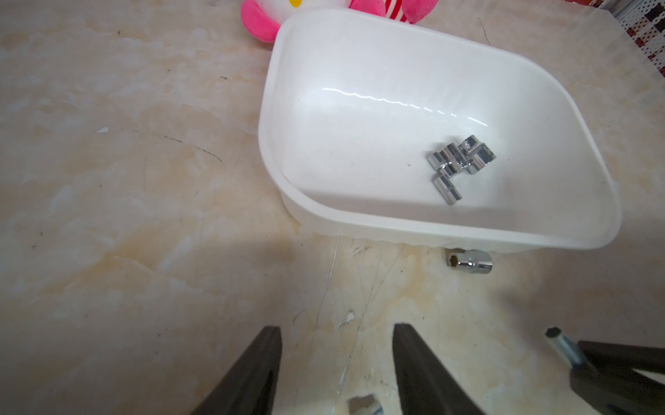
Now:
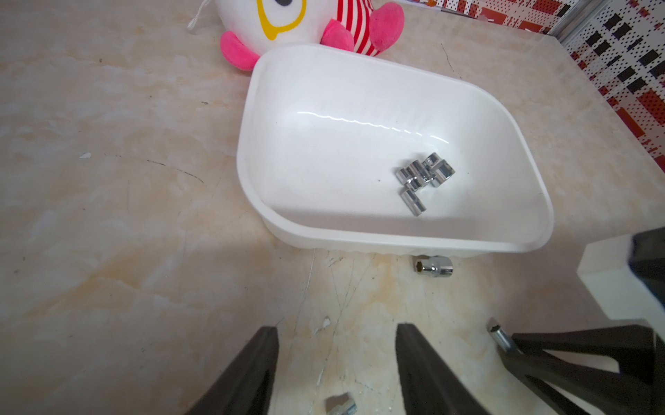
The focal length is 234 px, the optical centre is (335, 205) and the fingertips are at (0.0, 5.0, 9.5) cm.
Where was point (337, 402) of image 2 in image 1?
[362, 404]
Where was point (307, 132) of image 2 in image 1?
[332, 111]
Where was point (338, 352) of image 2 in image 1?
[363, 350]
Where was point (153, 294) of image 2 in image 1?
[169, 276]
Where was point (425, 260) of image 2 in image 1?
[460, 254]
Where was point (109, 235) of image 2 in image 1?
[125, 213]
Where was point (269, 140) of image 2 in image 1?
[291, 118]
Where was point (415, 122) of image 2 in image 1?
[450, 102]
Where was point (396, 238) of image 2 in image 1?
[429, 226]
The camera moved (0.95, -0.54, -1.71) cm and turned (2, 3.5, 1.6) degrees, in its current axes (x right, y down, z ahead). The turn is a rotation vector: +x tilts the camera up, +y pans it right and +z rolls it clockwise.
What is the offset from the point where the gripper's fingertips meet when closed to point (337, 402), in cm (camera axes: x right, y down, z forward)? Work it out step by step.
Match in image 1: (362, 404)
Lens distortion: small
Corrected for the turn = (362, 404) rotated by (-2, -3.5, -1.6) degrees = (354, 417)
Shift in x = 354 - 337 = 17 px
Pixels from centre = 354 - 335 = 19 px
Depth = (focal length · move right - pixels from centre · move ahead) / shift = (234 · 0.95 - 19 · (-1.71)) / 17 = (222.3 - (-32.49)) / 17 = 254.79 / 17 = 15.0 cm
Right of the camera ≈ 0.1 cm
Down from the camera ≈ 12.0 cm
Offset = (right, down, depth) - fingertips = (0.1, 12.0, 15.0) - (0.0, 5.0, 9.5) = (0.1, 7.0, 5.5) cm
Would closing now pinch that exact spot? no
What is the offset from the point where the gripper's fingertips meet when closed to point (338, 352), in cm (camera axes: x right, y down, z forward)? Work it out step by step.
Match in image 1: (363, 350)
Lens distortion: small
Corrected for the turn = (363, 350) rotated by (-2, -3.5, -1.6) degrees = (353, 360)
Shift in x = 353 - 338 = 15 px
Pixels from centre = 353 - 335 = 18 px
Depth = (focal length · move right - pixels from centre · move ahead) / shift = (234 · 0.95 - 18 · (-1.71)) / 15 = (222.3 - (-30.78)) / 15 = 253.08 / 15 = 16.9 cm
Right of the camera ≈ 0.2 cm
Down from the camera ≈ 10.0 cm
Offset = (right, down, depth) - fingertips = (0.2, 10.0, 16.9) - (0.0, 5.0, 9.5) = (0.2, 5.0, 7.4) cm
Would closing now pinch that exact spot? no
